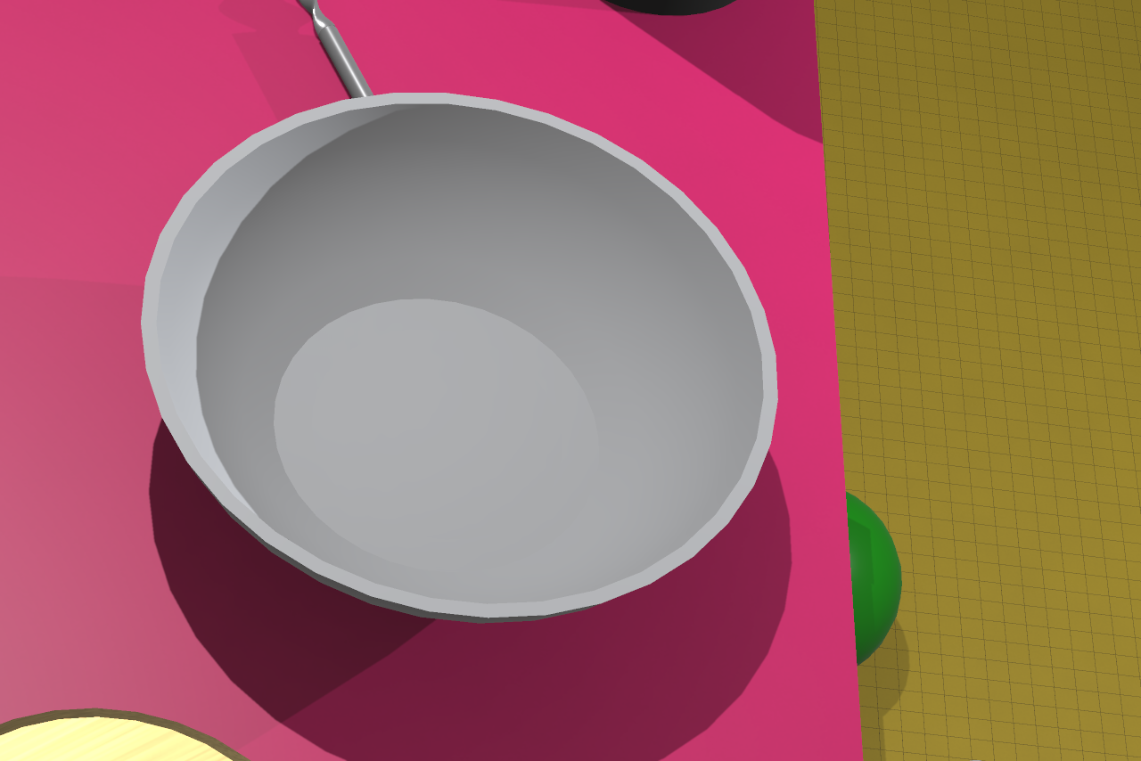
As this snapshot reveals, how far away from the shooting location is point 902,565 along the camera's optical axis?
3.682 ft

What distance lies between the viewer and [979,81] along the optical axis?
127.6 centimetres

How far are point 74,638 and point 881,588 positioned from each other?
500 mm

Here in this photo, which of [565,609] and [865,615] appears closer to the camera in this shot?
[565,609]

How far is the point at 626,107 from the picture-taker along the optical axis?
0.692m

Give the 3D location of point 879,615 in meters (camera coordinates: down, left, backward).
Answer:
(0.081, -0.107, -1.042)

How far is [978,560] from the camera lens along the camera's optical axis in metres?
1.131

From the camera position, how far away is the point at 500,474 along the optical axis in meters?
0.621

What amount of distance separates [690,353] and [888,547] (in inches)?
17.09

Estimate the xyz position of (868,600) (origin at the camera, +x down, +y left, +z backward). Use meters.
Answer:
(0.076, -0.103, -1.036)

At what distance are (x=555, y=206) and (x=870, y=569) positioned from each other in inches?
16.60

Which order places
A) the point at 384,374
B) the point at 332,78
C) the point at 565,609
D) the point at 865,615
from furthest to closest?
1. the point at 865,615
2. the point at 332,78
3. the point at 384,374
4. the point at 565,609

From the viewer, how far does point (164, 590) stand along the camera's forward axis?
594 mm

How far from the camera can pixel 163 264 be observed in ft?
1.947

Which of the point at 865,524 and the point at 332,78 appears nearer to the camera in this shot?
the point at 332,78

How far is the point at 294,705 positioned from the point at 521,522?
0.063 metres

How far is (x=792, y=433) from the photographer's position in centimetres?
64.8

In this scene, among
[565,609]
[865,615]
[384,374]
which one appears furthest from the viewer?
[865,615]

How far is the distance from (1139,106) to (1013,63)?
0.057m

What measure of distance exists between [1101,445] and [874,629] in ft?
0.584

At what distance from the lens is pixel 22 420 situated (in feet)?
2.001

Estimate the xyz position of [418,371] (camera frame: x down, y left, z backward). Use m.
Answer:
(-0.002, 0.032, -0.632)
